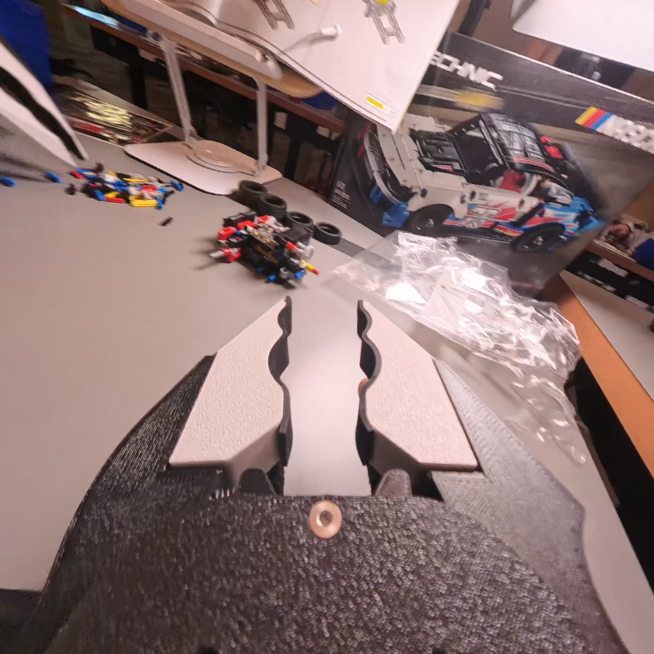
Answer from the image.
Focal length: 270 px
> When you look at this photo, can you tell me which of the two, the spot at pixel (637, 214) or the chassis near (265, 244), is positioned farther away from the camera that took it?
spot at pixel (637, 214)
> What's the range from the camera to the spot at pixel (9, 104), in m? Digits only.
0.24
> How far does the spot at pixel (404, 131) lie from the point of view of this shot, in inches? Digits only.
16
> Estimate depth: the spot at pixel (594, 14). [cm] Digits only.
32
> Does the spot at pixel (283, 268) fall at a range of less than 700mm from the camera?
yes
